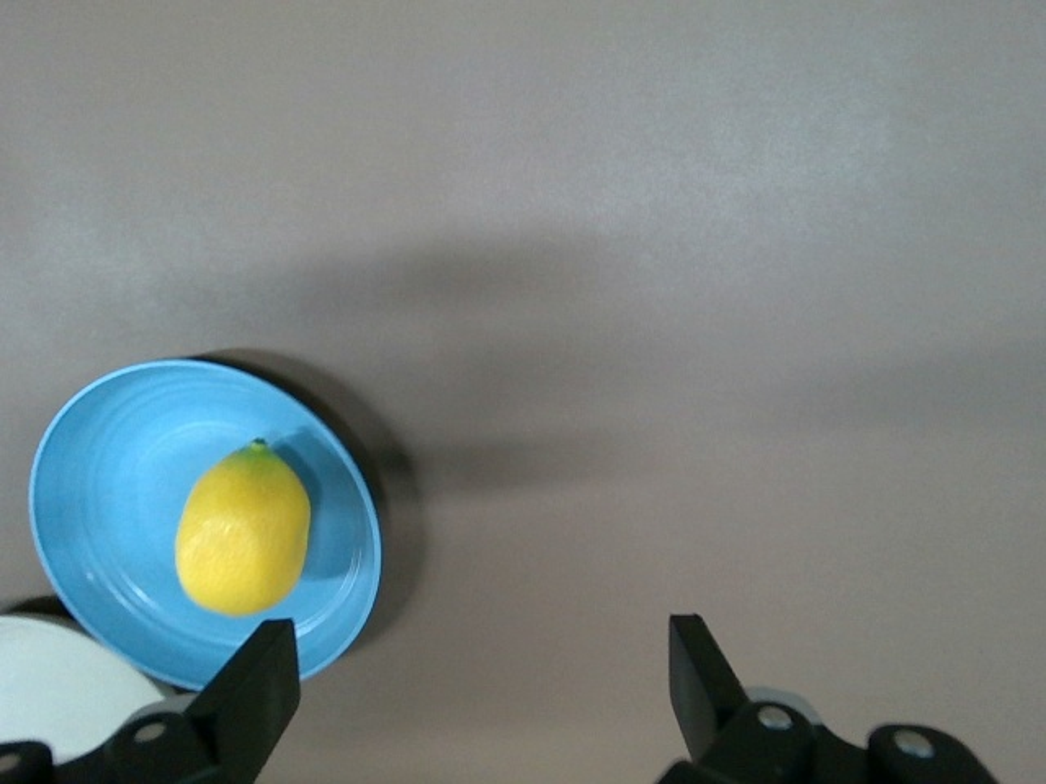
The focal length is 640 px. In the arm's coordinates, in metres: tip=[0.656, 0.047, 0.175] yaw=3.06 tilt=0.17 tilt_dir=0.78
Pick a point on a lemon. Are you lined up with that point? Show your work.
Lemon: pixel (242, 530)
Going straight down, the gripper lands at: (538, 427)
Offset right in the image ≈ -0.137 m
Offset up in the image ≈ -0.036 m
Image right, in the arm's axes = (cos(yaw), sin(yaw)) = (cos(3.06), sin(3.06)) = (-0.997, 0.082)
Image up, in the arm's axes = (-sin(yaw), cos(yaw)) = (-0.082, -0.997)
Move = offset right × image right + offset up × image up = -0.137 × (-0.997, 0.082) + (-0.036) × (-0.082, -0.997) = (0.140, 0.025) m
Target = tip + move = (0.656, 0.047) + (0.140, 0.025) = (0.796, 0.072) m
Distance to move = √(0.140² + 0.025²) = 0.142 m
Lined up (within 0.02 m)? 0.142 ≥ 0.02, so no
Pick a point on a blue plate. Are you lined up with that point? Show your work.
Blue plate: pixel (98, 474)
Going straight down, the gripper lands at: (538, 427)
Offset right in the image ≈ -0.247 m
Offset up in the image ≈ -0.029 m
Image right, in the arm's axes = (cos(yaw), sin(yaw)) = (cos(3.06), sin(3.06)) = (-0.997, 0.082)
Image up, in the arm's axes = (-sin(yaw), cos(yaw)) = (-0.082, -0.997)
Move = offset right × image right + offset up × image up = -0.247 × (-0.997, 0.082) + (-0.029) × (-0.082, -0.997) = (0.249, 0.009) m
Target = tip + move = (0.656, 0.047) + (0.249, 0.009) = (0.905, 0.056) m
Distance to move = √(0.249² + 0.009²) = 0.249 m
Lined up (within 0.02 m)? 0.249 ≥ 0.02, so no
